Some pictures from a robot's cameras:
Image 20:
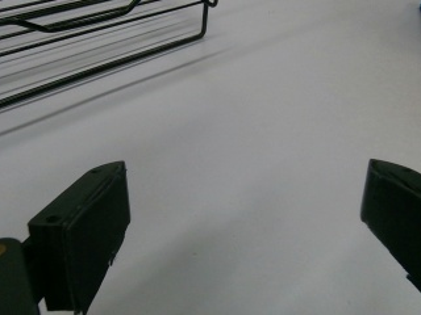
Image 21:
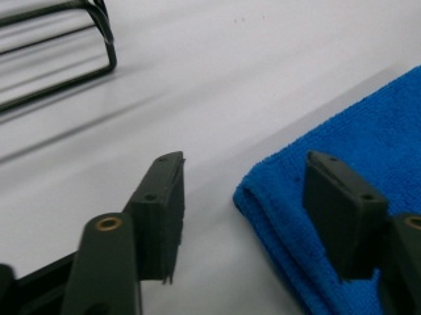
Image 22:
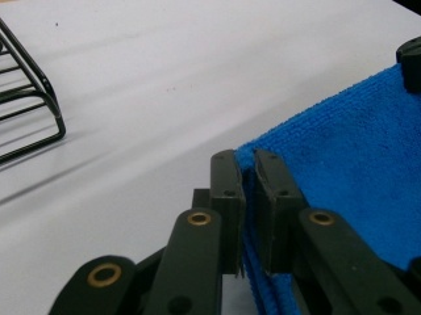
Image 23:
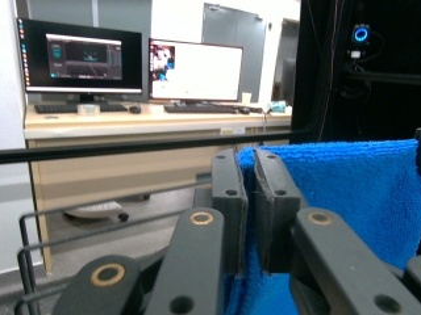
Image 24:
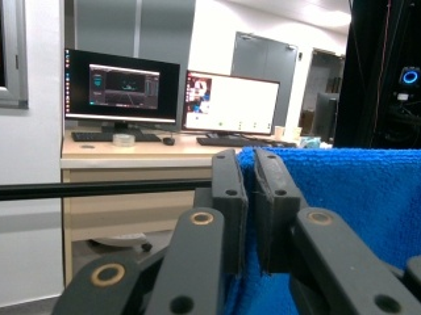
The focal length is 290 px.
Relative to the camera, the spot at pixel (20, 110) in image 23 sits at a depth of 1119 mm.
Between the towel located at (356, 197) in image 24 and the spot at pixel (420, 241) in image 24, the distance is 58 mm.
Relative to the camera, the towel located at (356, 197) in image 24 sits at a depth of 145 mm.
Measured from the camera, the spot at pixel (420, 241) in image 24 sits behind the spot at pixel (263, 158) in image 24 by 63 mm.
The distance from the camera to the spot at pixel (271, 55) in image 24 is 4882 mm.
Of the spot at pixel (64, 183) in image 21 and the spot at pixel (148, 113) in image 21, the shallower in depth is the spot at pixel (64, 183) in image 21.
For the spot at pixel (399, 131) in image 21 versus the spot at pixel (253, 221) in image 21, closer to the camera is the spot at pixel (253, 221) in image 21.
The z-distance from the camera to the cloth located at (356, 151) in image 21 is 128 mm.
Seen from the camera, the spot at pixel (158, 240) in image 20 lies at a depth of 140 mm.
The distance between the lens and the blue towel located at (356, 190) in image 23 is 148 mm.
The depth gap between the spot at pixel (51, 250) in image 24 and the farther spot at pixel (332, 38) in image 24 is 4115 mm.
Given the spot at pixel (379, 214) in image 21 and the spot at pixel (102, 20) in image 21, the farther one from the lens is the spot at pixel (102, 20) in image 21.
